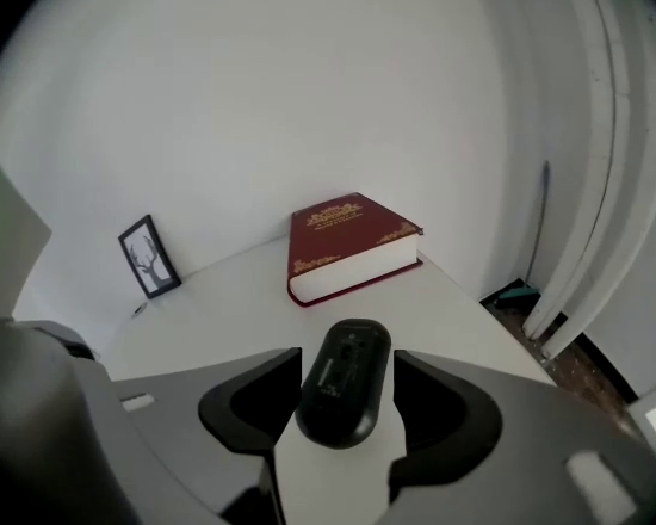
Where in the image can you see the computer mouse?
(345, 394)

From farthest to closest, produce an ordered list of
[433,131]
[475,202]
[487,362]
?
[475,202] > [433,131] > [487,362]

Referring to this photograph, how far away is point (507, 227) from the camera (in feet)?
1.934

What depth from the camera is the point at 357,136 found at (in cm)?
37.2

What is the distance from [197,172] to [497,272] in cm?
132.7

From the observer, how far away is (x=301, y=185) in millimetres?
415

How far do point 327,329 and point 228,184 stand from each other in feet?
1.308

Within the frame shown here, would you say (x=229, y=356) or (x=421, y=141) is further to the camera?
(x=421, y=141)

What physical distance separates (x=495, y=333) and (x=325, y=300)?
0.638ft

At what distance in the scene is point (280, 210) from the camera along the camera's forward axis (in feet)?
1.436

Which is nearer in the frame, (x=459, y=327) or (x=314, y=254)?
(x=459, y=327)

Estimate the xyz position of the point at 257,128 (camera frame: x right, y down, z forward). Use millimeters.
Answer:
(-162, -293, 335)

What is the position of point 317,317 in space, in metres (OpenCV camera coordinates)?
(-0.013, 0.067, 0.212)

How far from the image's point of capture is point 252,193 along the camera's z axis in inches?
15.98

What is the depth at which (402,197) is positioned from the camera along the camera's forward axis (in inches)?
18.30

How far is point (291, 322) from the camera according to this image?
0.715 ft

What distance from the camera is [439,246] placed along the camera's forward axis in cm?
57.4

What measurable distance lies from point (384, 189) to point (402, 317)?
0.380m
